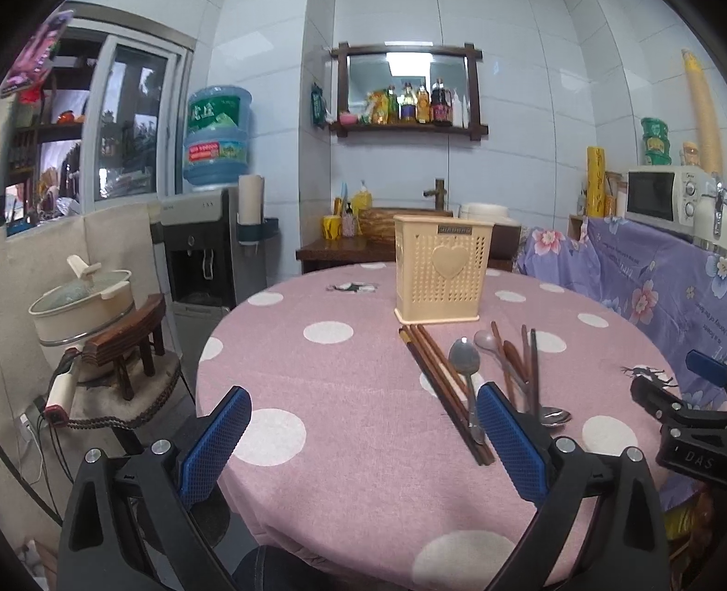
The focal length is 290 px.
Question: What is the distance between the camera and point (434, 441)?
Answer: The depth is 8.0 in.

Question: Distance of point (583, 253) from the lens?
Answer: Approximately 32.9 in.

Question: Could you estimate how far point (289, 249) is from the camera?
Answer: It's 43.5 in away.

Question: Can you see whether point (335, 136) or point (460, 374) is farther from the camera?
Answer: Point (335, 136), by depth.

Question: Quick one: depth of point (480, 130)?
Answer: That's 43.8 in.

